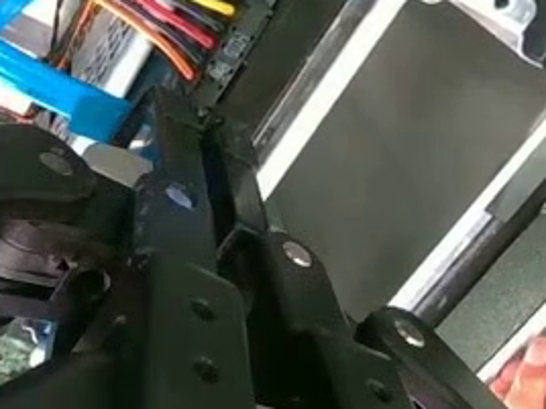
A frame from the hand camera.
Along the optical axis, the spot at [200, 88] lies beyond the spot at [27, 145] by 6.0 cm.
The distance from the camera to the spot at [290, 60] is 17.2 cm.
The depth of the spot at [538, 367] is 43.7 cm.
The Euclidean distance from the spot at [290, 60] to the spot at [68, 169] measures 7.5 cm.
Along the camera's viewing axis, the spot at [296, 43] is 17.0 cm out.
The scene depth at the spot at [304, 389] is 9.9 cm.
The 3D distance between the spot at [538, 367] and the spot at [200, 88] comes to 32.5 cm.
